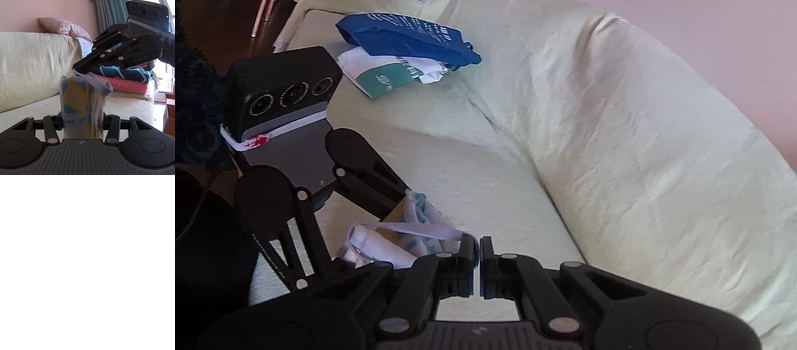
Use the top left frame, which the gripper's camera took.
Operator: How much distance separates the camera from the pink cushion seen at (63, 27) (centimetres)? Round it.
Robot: Somewhere near 61 centimetres.
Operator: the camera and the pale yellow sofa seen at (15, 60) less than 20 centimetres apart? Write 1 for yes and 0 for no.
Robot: 0
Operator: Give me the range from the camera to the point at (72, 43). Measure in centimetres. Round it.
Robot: It's about 71 centimetres away.
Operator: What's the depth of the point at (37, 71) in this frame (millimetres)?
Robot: I'd estimate 494 millimetres.
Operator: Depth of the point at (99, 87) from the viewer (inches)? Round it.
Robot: Depth: 4 inches.
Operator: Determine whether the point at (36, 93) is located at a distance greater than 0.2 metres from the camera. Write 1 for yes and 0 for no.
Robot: 1
